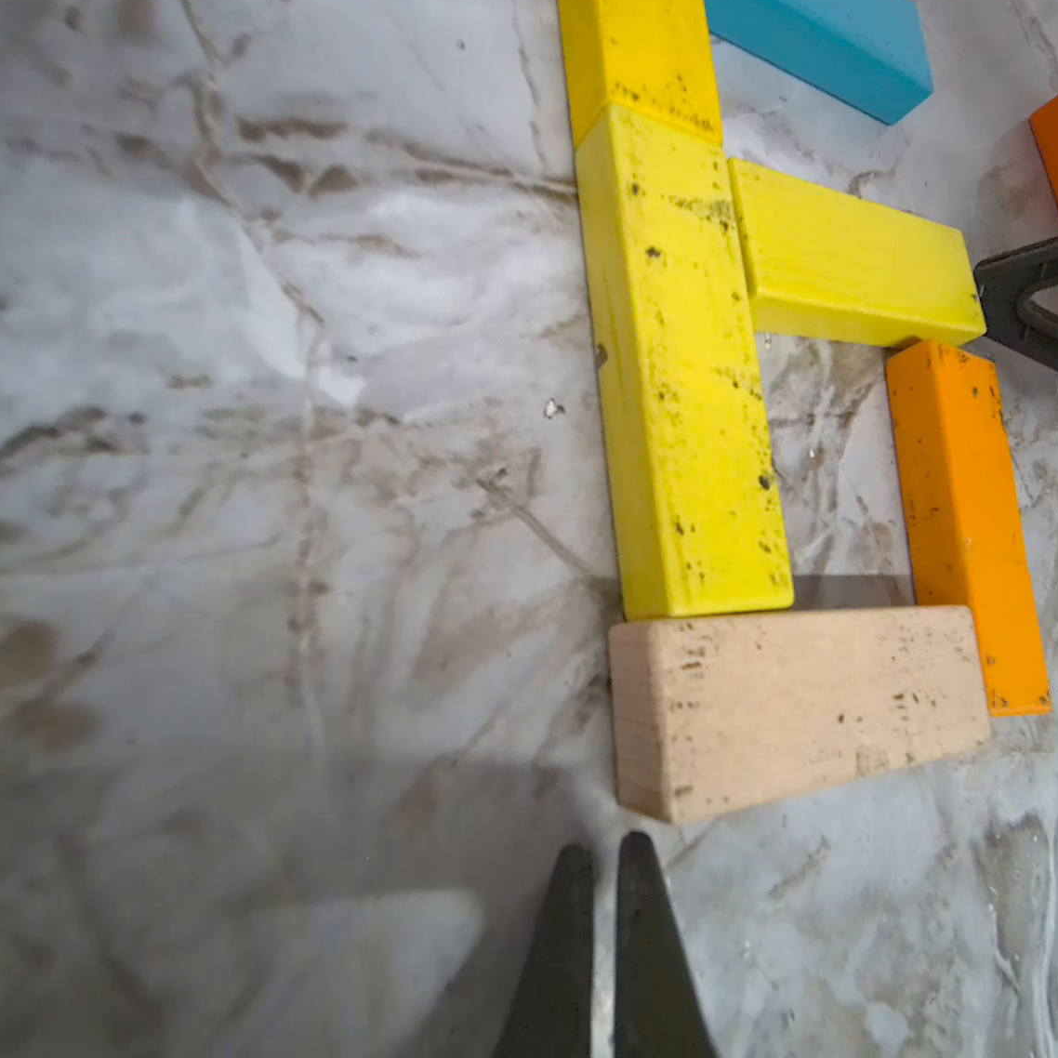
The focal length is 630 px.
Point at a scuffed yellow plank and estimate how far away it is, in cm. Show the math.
Location: (689, 451)
Edges: (645, 116), (711, 614)
Apparent span = sqrt((711 - 645)^2 + (614 - 116)^2) = 502 px
Real span: about 8.8 cm
Depth = focal length * real span / apparent span = 630 * 8.8 / 502 = 11.0 cm
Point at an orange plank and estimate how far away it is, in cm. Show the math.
Location: (956, 467)
Edges: (909, 540), (1020, 521)
Apparent span = sqrt((1020 - 909)^2 + (540 - 521)^2) = 113 px
Real span: about 3.0 cm
Depth = focal length * real span / apparent span = 630 * 3.0 / 113 = 16.7 cm
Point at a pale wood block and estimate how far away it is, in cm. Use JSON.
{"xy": [763, 707], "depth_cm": 10.6}
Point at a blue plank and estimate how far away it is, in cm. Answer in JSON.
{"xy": [800, 6], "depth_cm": 15.7}
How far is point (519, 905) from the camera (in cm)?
9.4
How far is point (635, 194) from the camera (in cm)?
11.5
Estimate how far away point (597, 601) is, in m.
0.111
